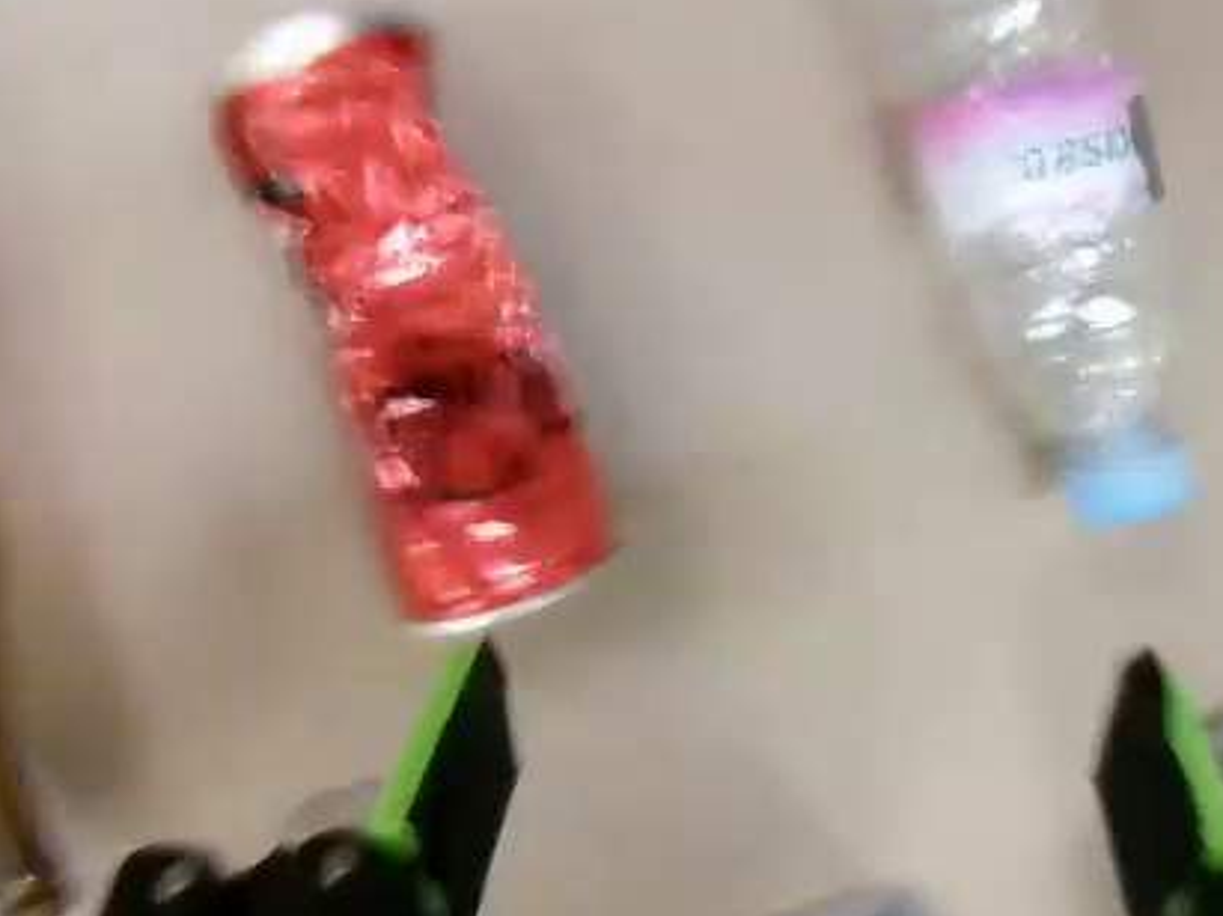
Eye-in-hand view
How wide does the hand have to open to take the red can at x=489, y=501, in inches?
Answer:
1.6in
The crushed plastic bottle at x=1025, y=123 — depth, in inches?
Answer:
9.1in
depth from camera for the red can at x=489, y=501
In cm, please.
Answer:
21.2cm
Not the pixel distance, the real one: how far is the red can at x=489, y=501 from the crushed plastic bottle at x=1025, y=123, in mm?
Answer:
142mm
